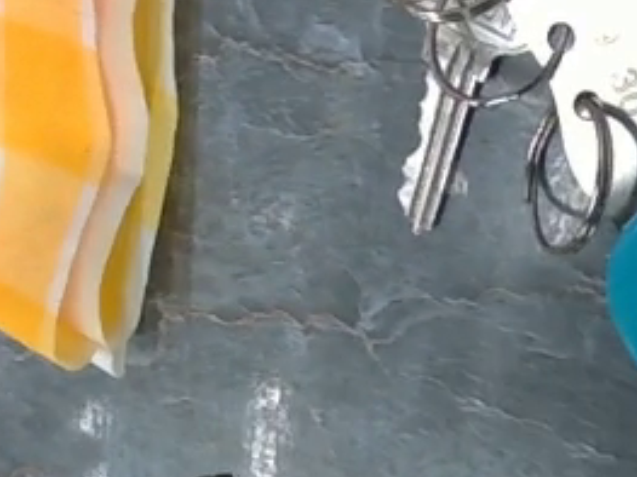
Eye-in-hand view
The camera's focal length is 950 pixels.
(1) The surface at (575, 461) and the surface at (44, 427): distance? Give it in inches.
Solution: 5.8
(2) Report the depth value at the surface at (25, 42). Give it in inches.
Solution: 7.8
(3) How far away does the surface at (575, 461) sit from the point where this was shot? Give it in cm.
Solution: 15.3
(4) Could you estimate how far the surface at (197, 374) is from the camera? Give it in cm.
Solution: 20.5
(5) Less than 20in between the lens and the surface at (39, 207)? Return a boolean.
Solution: true
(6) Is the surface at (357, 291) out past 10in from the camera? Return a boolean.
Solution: false
